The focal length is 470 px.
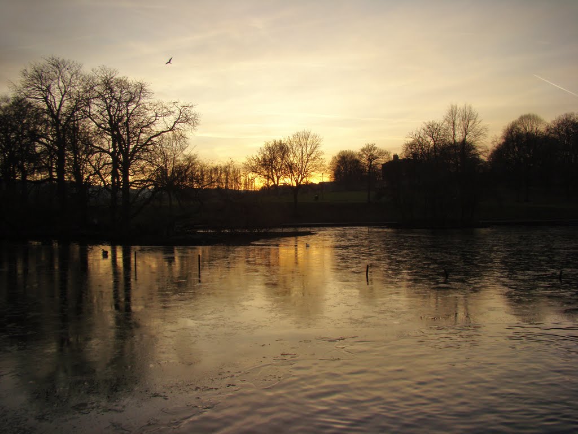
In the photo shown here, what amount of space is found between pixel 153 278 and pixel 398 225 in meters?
43.0

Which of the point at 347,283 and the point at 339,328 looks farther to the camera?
the point at 347,283

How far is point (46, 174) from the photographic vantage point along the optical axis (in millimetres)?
42312

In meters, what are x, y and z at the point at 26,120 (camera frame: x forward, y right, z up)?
(39.81, -22.25, 8.21)

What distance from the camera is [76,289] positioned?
18594 millimetres

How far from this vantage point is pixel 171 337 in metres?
12.1

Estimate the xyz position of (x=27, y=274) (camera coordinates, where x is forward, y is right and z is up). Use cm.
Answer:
(2234, -1246, -276)

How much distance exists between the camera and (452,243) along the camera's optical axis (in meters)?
37.5

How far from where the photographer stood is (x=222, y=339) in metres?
12.0

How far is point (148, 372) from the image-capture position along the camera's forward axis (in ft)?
31.8

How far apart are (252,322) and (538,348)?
739 cm

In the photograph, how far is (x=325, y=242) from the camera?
40.2 meters

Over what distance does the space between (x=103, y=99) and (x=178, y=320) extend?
32.6 meters

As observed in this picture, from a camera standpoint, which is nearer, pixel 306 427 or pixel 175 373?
pixel 306 427

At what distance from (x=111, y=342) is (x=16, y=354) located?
2.06 meters

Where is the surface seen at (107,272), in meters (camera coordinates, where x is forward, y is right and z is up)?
(23.30, -9.01, -2.73)

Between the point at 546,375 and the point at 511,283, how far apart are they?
34.3 feet

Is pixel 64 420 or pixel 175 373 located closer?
pixel 64 420

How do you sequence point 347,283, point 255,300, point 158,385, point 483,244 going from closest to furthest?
point 158,385, point 255,300, point 347,283, point 483,244

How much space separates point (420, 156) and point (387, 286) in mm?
58333

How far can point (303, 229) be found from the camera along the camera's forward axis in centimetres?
5722

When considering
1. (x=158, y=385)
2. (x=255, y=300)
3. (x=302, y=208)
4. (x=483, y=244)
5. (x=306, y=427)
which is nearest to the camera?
(x=306, y=427)

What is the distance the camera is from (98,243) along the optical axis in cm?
4006
